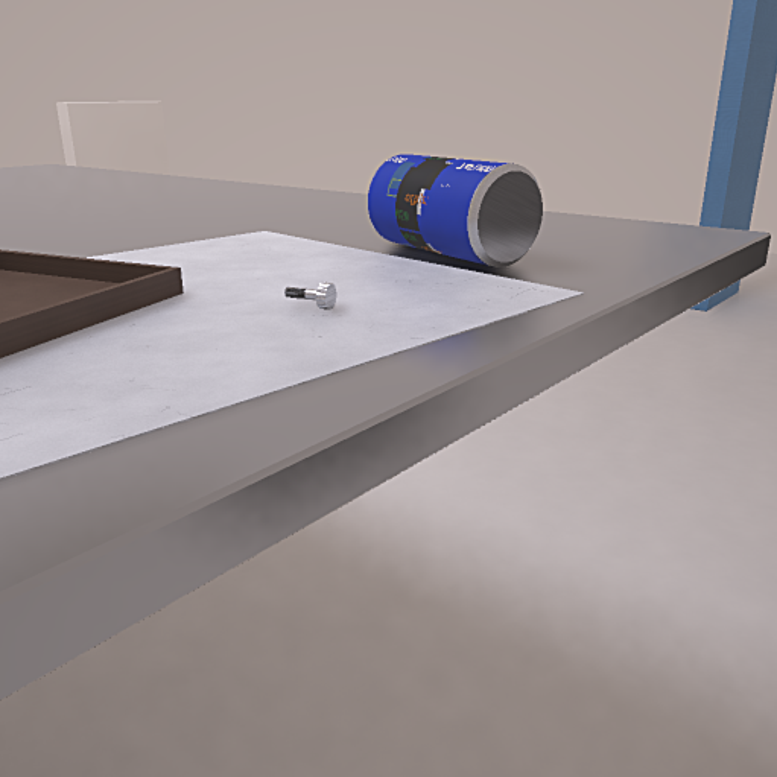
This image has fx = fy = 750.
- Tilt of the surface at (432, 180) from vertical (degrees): 40
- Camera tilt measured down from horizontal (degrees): 21
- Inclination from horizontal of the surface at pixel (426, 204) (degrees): 79
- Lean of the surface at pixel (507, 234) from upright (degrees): 0
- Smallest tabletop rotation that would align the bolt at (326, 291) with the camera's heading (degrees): 68
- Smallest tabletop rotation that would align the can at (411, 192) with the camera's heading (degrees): 35
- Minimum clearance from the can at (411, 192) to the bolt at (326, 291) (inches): 4.5
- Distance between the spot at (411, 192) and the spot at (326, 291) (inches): 6.1
